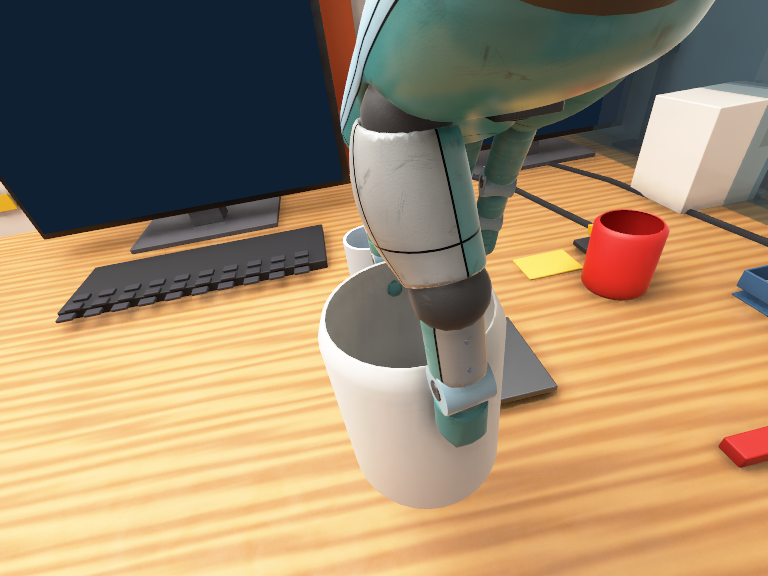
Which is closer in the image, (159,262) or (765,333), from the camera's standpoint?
(765,333)

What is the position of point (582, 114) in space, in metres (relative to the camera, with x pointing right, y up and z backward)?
(0.494, 0.432, -0.927)

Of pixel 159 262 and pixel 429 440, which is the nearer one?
pixel 429 440

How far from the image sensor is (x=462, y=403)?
5.27 inches

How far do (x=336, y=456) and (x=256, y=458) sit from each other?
0.09 m

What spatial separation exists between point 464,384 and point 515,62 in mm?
97

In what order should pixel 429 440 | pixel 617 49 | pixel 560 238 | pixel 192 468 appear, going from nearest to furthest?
1. pixel 617 49
2. pixel 429 440
3. pixel 192 468
4. pixel 560 238

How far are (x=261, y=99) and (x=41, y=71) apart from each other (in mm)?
362

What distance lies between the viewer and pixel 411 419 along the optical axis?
165mm

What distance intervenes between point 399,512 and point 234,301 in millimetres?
433

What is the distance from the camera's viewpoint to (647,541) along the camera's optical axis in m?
0.29

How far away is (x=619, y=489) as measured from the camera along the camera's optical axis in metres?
0.33

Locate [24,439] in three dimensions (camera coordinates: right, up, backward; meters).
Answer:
(-0.430, -0.181, -0.446)

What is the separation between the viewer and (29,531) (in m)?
0.36

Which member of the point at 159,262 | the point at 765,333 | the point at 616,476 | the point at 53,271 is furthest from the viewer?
the point at 53,271

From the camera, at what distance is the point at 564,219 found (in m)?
0.71

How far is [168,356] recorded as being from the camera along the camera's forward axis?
534 millimetres

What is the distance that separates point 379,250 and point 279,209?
854mm

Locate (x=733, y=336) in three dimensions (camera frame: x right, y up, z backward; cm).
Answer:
(41.7, -5.8, -44.4)

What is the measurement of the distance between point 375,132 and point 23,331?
2.664 ft

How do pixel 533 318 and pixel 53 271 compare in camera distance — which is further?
pixel 53 271

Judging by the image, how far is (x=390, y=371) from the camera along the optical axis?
15.3 cm

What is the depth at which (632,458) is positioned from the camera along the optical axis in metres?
0.34
